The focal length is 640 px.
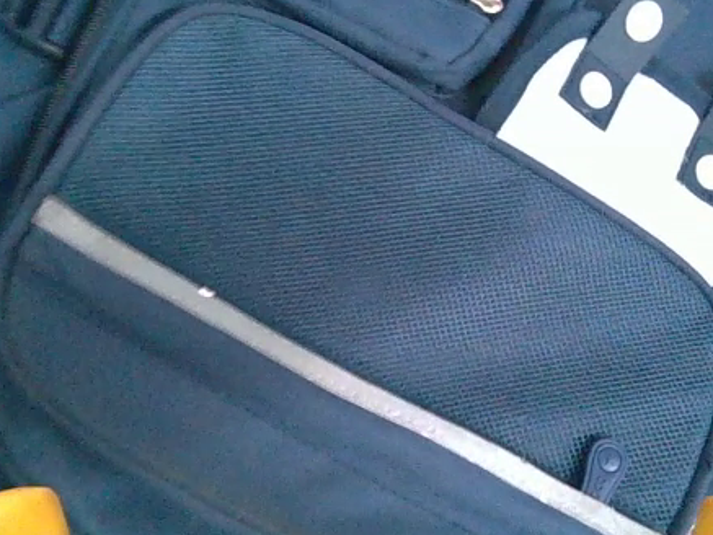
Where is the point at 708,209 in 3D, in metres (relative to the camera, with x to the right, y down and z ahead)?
(0.142, -0.023, 0.255)

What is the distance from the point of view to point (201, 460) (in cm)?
18.9

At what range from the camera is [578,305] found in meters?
0.23

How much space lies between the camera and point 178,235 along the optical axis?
204 millimetres

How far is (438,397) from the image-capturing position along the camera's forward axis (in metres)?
0.21

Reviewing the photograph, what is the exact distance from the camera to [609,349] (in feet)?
0.75

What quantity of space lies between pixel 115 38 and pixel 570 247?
0.577ft

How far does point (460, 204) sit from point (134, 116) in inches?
4.49

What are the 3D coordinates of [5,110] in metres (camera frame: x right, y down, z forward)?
(-0.125, -0.056, 0.232)

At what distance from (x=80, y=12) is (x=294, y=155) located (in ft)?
0.32

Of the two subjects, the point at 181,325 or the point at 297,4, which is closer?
the point at 181,325

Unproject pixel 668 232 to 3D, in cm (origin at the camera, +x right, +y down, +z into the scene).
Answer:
(12.2, -1.4, 24.8)

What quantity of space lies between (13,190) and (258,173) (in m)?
0.09

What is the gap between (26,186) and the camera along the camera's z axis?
0.22 metres

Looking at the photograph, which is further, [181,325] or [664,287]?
[664,287]

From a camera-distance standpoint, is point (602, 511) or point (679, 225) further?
point (679, 225)

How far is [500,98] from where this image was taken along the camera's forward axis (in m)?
0.24

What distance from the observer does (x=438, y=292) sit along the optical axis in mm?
218

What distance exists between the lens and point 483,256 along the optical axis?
0.745 feet

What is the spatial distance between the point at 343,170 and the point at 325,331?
0.06m

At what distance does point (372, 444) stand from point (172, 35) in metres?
0.15
